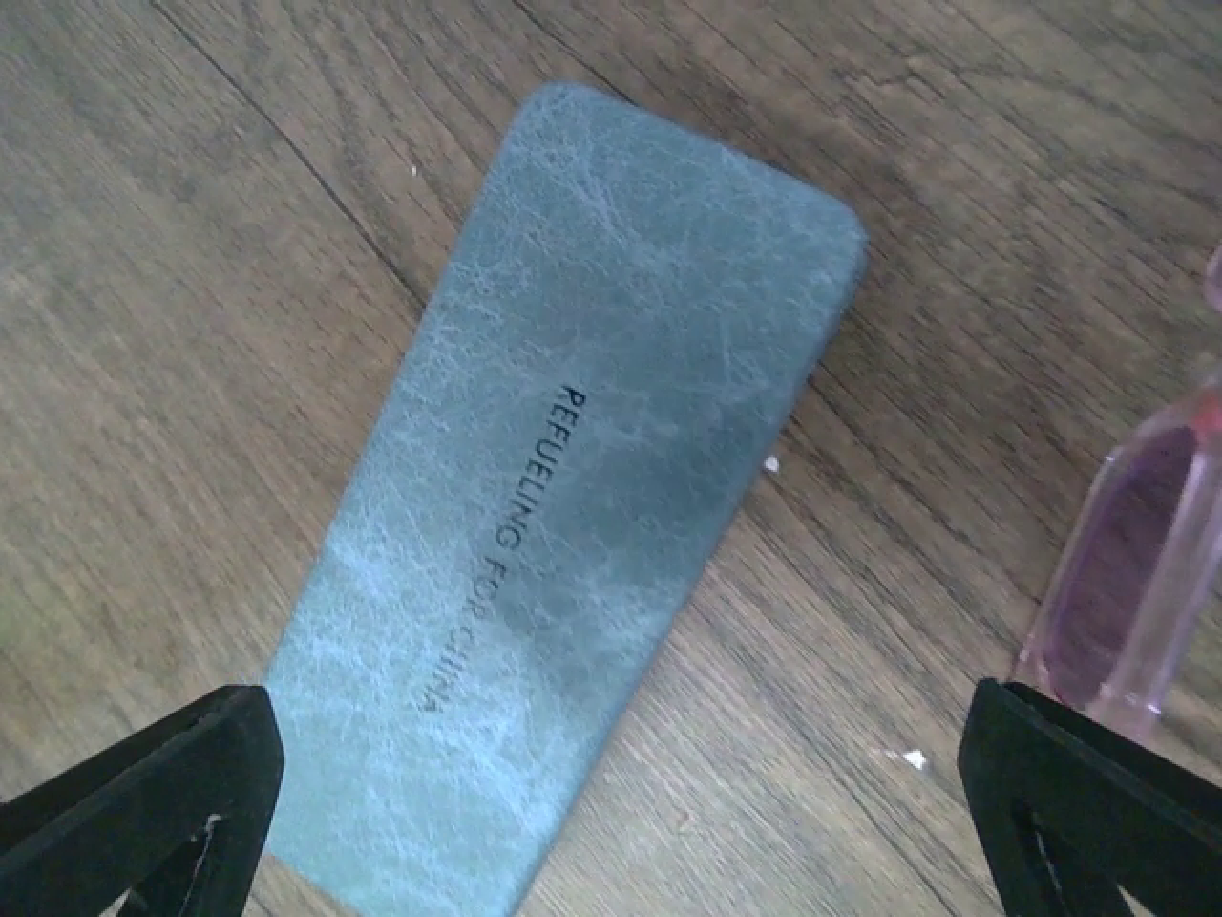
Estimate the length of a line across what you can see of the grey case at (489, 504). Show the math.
Real span ≈ 6.4 cm
Edge pixels: (368, 447), (686, 597)
Apparent span = √((686 − 368)² + (597 − 447)²) = 352 px
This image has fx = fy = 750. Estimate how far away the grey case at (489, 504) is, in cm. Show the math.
Depth = focal length × real span ÷ apparent span = 750 × 6.4 ÷ 352 = 13.6 cm
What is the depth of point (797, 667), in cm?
15.9
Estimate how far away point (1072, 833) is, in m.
0.073
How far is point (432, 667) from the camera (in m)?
0.138
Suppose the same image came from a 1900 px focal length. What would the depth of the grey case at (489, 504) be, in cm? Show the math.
Depth = focal length × real span ÷ apparent span = 1900 × 6.4 ÷ 352 = 34.5 cm
